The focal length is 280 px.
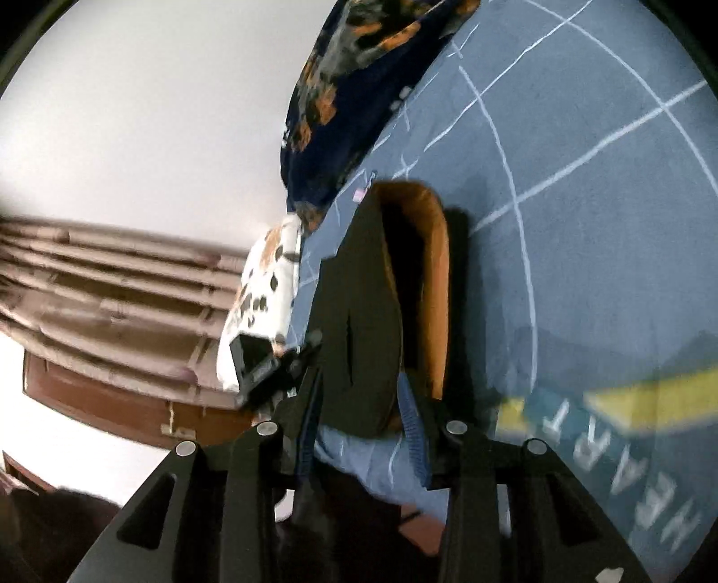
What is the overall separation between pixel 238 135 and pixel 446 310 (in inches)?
29.07

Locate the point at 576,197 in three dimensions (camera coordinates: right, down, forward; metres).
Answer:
(0.117, -0.057, 0.105)

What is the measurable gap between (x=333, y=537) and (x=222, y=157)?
3.041 feet

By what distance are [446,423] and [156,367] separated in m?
1.235

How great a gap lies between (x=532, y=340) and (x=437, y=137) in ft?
0.712

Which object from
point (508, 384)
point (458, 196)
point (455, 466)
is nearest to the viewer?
point (455, 466)

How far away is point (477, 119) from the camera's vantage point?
7.04 inches

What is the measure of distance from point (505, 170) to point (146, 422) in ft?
4.849

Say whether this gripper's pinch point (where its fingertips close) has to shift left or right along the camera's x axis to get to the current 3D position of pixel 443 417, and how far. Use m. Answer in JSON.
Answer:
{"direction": "right", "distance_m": 0.027}

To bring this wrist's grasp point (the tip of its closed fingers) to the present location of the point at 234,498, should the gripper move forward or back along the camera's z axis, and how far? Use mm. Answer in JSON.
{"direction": "back", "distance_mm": 82}

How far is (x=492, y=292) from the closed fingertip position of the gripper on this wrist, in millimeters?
100

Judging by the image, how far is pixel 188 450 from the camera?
0.061m

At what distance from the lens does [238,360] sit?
39.1cm

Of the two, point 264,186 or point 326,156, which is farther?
point 264,186

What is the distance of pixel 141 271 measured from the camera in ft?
3.131

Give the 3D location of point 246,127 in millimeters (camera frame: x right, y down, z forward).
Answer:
(-289, -464, 574)

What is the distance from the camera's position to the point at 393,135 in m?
0.345

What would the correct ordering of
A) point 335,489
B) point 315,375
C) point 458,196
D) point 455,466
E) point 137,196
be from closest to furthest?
point 455,466 → point 315,375 → point 458,196 → point 335,489 → point 137,196

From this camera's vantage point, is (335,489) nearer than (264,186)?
Yes

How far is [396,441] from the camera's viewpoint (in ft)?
0.690

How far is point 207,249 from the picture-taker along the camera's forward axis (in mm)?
1163

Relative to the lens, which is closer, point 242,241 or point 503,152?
point 503,152

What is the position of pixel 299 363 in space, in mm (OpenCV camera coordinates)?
(-82, 84, 380)

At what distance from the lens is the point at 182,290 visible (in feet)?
3.373

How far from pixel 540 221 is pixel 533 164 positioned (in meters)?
0.041

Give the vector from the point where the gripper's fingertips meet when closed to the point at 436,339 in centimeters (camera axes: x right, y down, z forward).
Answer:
(4.8, -1.5, 3.4)

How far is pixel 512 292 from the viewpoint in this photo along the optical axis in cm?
14.5
